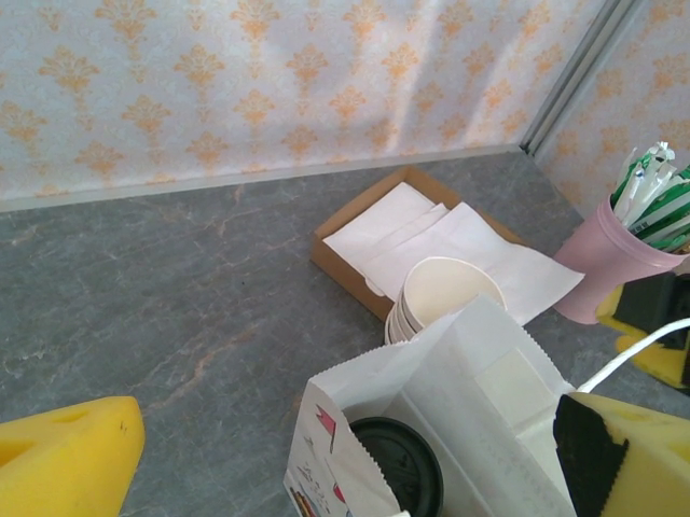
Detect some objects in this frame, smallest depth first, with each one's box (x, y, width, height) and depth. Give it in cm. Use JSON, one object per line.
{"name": "white paper bag", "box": [285, 297, 290, 220], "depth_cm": 26.9}
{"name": "black cup lid", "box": [350, 417, 93, 100], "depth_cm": 28.7}
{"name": "white paper cup", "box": [392, 303, 26, 37], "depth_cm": 34.9}
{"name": "white paper cup", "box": [389, 310, 19, 33], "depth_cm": 37.1}
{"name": "white paper cup", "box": [400, 257, 106, 74], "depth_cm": 37.7}
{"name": "white napkin", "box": [360, 204, 223, 120], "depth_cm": 51.4}
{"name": "brown cardboard box", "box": [312, 166, 211, 155], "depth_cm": 53.8}
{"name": "white napkin", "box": [356, 204, 94, 60], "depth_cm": 60.2}
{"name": "white napkin", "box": [323, 182, 111, 91], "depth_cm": 63.2}

